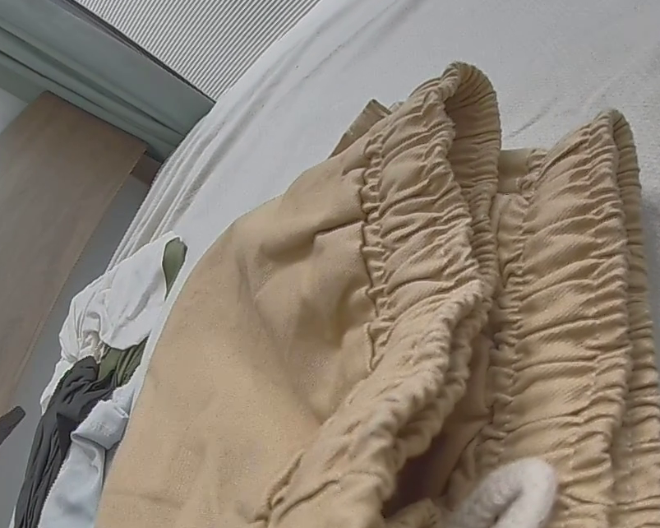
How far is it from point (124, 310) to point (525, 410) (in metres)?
0.495

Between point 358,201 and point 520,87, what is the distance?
0.377 feet

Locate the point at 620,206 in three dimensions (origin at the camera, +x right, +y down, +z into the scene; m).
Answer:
(0.063, -0.015, 0.083)

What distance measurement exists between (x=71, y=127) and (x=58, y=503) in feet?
3.969

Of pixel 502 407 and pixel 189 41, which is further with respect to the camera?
pixel 189 41

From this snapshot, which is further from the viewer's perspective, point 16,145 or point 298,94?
point 16,145

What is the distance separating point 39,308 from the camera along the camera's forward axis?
92.1cm

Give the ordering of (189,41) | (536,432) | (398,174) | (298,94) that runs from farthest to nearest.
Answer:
(189,41)
(298,94)
(398,174)
(536,432)

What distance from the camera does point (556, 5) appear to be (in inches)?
7.35

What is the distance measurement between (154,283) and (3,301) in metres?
0.699

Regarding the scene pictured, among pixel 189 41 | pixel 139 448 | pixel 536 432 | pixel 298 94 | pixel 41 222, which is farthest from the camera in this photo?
pixel 189 41

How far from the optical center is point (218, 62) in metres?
1.256

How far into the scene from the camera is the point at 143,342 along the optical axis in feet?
1.440

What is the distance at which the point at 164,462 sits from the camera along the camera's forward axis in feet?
0.493

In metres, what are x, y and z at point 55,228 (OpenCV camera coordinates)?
(-0.729, -0.118, 1.044)

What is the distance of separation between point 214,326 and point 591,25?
0.216 metres

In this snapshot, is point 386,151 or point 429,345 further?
point 386,151

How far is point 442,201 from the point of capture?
92mm

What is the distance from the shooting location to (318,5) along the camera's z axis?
3.105 feet

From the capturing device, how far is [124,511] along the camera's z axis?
5.71 inches

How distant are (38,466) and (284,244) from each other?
497mm

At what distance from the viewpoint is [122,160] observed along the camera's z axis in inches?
50.52

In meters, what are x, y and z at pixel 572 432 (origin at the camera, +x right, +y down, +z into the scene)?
(0.043, 0.028, 0.063)
